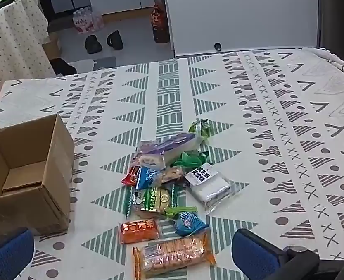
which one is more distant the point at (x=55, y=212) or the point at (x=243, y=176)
The point at (x=243, y=176).
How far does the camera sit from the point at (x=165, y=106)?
About 696 millimetres.
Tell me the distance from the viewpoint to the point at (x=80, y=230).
About 440 millimetres.
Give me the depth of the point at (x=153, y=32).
About 2158 millimetres.
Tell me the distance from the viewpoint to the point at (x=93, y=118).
About 687 millimetres.
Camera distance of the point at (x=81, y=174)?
About 540 millimetres.
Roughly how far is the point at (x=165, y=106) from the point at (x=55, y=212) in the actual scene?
About 372 millimetres.
